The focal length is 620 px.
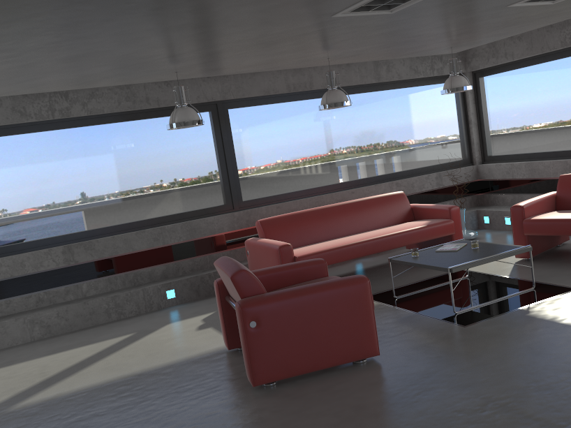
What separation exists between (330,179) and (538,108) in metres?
3.19

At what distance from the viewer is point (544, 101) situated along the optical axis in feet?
29.3

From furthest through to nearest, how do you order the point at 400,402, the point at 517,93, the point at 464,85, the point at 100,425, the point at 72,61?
the point at 517,93 > the point at 464,85 > the point at 72,61 > the point at 100,425 > the point at 400,402

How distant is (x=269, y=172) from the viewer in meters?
8.68

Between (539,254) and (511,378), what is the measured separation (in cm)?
374

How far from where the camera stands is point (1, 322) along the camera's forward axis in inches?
269

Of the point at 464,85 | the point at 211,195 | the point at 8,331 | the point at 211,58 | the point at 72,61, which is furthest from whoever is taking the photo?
the point at 211,195

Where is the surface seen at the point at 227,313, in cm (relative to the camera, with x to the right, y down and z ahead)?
(-51, 87, 541)

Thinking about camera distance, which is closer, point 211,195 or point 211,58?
point 211,58

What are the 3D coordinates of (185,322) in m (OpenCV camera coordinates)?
(-1.10, 1.19, 6.79)

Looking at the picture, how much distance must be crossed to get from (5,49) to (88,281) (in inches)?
155

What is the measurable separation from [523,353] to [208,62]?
150 inches

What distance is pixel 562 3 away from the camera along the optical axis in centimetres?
580

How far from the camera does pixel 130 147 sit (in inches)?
309

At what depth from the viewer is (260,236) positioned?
770cm

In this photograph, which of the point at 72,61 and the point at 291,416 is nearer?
the point at 291,416

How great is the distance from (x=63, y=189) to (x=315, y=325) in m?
4.29

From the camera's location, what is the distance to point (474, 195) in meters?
10.1

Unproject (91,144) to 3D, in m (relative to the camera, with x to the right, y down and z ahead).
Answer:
(-2.40, -0.85, 7.63)

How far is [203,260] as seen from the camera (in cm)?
815

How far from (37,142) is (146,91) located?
1.45 meters

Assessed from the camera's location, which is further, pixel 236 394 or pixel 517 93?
pixel 517 93

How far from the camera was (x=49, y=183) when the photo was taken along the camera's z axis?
24.4 ft
